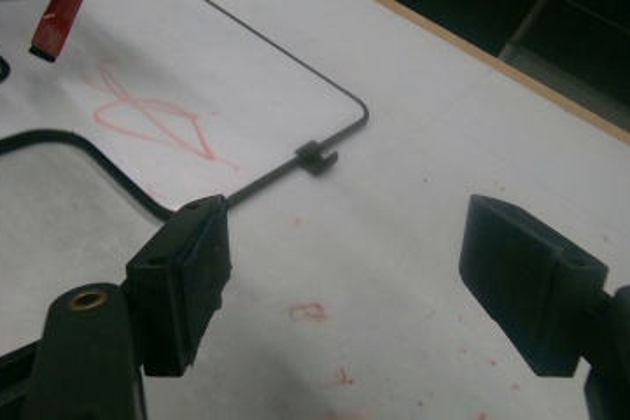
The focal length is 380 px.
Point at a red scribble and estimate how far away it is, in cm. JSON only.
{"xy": [151, 107], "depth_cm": 20.0}
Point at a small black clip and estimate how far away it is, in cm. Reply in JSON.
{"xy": [312, 161], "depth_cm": 20.7}
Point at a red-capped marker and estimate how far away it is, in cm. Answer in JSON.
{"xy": [58, 20], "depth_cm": 16.9}
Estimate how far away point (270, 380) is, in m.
0.130
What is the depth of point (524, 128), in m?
0.314
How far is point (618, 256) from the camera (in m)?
0.233
